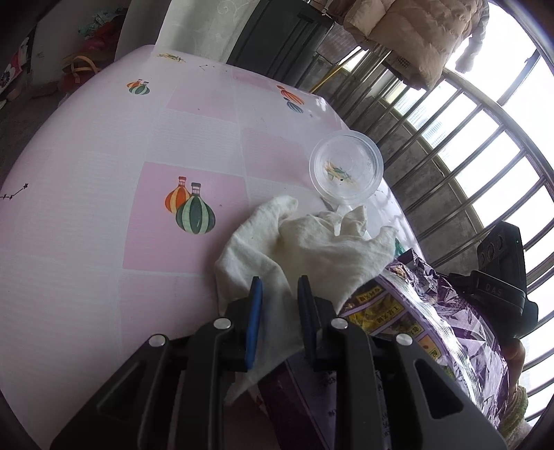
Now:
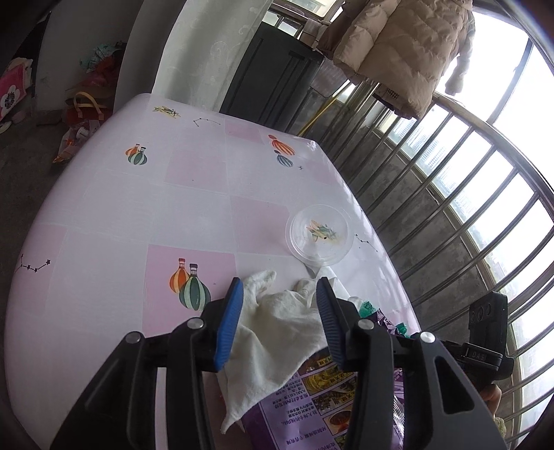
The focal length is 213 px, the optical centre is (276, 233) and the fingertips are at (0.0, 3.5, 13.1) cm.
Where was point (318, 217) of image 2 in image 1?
[334, 158]
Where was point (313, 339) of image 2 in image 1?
[353, 271]
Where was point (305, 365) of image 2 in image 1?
[345, 303]
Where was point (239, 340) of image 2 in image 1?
[260, 274]
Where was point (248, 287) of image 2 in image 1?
[272, 210]
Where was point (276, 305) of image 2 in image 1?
[299, 233]
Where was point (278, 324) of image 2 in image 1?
[305, 256]
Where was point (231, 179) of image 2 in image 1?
[240, 113]
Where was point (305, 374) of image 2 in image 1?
[344, 313]
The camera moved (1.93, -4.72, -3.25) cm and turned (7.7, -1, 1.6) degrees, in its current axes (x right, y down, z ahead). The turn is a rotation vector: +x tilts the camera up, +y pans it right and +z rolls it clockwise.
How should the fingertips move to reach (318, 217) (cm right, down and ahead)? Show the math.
Match in image 1: (334, 158)
Lens distortion: too large to triangulate
Depth ≈ 35.2 cm
Right of the camera = (x - centre x) · depth / focal length = (318 - 276) · 35.2 / 213 = 6.9 cm
Down from the camera = (y - centre y) · depth / focal length = (217 - 233) · 35.2 / 213 = -2.6 cm
From the fingertips = (right, down, depth) - fingertips = (6.9, -2.6, 35.2) - (0.0, 3.5, 13.1) = (6.9, -6.1, 22.1) cm
If I closed now, would that point be between the fingertips? no
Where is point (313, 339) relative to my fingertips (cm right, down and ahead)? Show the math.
Match in image 1: (353, 271)
Lens distortion: noticeable, but triangulation still works here
Without the rotation = (353, 271) rotated by (-7.7, 1, -1.6) degrees = (361, 299)
Parallax in x = 361 - 313 = 48 px
Pixels from centre = 361 - 276 = 85 px
Depth = (focal length · move right - pixels from centre · move ahead) / parallax = (213 · 1.93 - 85 · (-3.25)) / 48 = (411.09 - (-276.25)) / 48 = 687.34 / 48 = 14.3 cm
Right of the camera ≈ 2.7 cm
Down from the camera ≈ 7.9 cm
From the fingertips = (right, down, depth) - fingertips = (2.7, 7.9, 14.3) - (0.0, 3.5, 13.1) = (2.7, 4.4, 1.2) cm
If I closed now, would that point be between the fingertips? no
